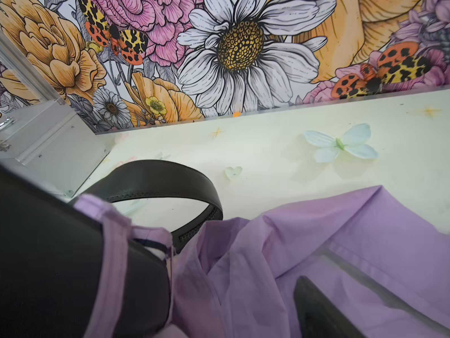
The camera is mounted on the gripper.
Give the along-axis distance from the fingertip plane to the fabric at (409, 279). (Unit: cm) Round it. about 5 cm
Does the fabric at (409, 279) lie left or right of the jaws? right
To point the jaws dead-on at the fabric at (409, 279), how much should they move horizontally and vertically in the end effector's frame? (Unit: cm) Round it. 17 cm right, 7 cm down
